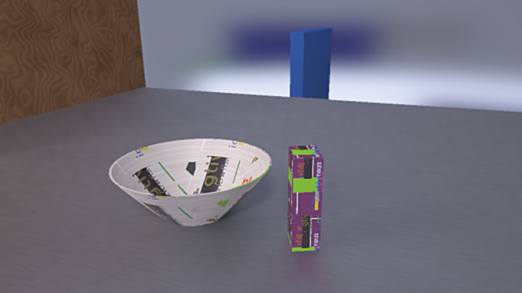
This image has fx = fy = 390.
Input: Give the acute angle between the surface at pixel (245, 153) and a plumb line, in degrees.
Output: 38°
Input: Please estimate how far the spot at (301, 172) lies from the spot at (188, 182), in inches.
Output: 7.2 inches
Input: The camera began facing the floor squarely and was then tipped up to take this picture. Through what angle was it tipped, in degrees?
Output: 72°
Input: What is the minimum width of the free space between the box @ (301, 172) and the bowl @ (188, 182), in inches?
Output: 1.0 inches
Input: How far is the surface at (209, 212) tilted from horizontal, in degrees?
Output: 49°
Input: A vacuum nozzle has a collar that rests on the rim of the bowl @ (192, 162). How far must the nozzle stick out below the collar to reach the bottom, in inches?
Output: 2.1 inches
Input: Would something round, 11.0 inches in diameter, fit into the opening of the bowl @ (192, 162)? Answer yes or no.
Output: no
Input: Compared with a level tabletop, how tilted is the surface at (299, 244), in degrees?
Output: 90°
